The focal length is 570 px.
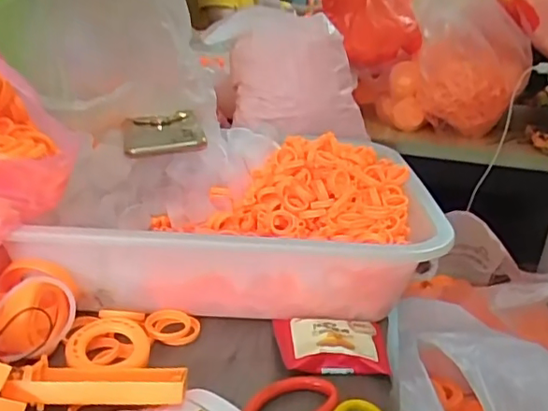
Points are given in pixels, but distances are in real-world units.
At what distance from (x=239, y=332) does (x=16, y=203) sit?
0.195 m

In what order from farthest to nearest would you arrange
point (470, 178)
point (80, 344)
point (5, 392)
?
point (470, 178)
point (80, 344)
point (5, 392)

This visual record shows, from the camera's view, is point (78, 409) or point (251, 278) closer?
point (78, 409)

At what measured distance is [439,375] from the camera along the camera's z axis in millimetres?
785

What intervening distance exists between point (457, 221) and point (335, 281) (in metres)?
0.500

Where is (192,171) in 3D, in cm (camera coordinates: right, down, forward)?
(-8.2, -3.4, 57.7)

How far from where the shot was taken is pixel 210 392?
39.0 cm

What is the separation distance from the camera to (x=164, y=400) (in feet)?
1.182

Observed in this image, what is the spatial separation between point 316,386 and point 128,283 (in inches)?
6.45

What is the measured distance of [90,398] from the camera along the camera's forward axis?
14.02 inches

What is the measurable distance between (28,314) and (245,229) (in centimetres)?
22.0

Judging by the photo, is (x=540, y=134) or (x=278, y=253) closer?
(x=278, y=253)

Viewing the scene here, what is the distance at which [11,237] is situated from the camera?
1.336ft

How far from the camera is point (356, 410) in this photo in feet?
1.252

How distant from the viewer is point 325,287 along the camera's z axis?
44.4cm

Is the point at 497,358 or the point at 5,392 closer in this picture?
the point at 5,392

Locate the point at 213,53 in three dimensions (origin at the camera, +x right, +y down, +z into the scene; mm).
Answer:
(-115, -290, 1095)

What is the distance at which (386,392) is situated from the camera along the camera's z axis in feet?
1.349

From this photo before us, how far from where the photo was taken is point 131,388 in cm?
35.7

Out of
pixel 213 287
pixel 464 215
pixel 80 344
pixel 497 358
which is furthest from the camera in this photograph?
pixel 464 215

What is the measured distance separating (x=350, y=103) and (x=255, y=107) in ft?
0.499

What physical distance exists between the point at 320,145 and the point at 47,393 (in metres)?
0.345

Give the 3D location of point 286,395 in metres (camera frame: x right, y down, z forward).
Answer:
(0.009, 0.130, 0.393)
